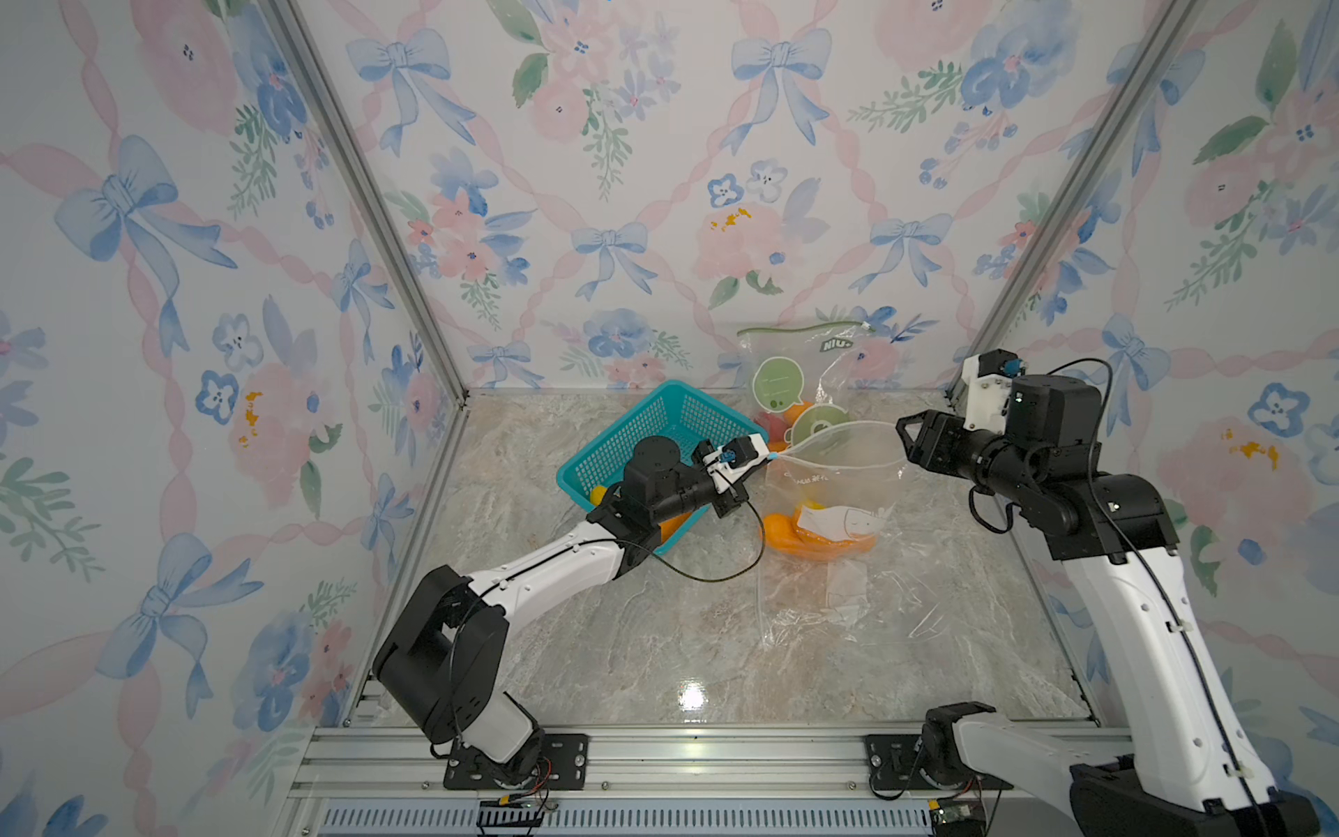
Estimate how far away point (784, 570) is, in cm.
95.3
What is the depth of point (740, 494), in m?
0.684
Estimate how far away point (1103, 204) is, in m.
0.848
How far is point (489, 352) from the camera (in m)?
1.190
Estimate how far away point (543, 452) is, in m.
1.125
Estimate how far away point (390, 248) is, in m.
0.949
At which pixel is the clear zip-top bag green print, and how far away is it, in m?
(787, 367), 0.975 m
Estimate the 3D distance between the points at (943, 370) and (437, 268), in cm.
112.9
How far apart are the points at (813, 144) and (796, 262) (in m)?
0.211
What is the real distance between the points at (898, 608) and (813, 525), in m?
0.230
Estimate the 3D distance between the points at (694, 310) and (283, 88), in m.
0.725
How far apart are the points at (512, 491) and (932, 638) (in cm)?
81.9
